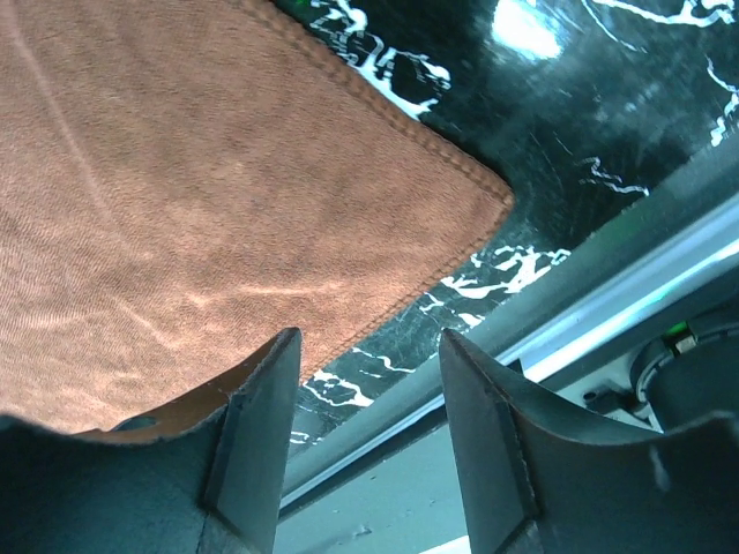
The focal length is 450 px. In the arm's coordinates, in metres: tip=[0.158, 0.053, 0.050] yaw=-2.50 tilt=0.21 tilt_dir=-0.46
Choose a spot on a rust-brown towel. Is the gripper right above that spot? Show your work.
Rust-brown towel: pixel (211, 191)
Spot straight below the gripper: (379, 260)
Offset right in the image ≈ -0.062 m
Offset up in the image ≈ 0.031 m
Image right, in the arm's axes = (cos(yaw), sin(yaw)) = (cos(-2.50), sin(-2.50)) = (-0.801, -0.598)
Image up, in the arm's axes = (-sin(yaw), cos(yaw)) = (0.598, -0.801)
Move = offset right × image right + offset up × image up = -0.062 × (-0.801, -0.598) + 0.031 × (0.598, -0.801) = (0.068, 0.012) m
Target = tip + move = (0.158, 0.053) + (0.068, 0.012) = (0.226, 0.065) m
Distance to move = √(0.068² + 0.012²) = 0.069 m
Lined up (within 0.02 m)? 0.069 ≥ 0.02, so no
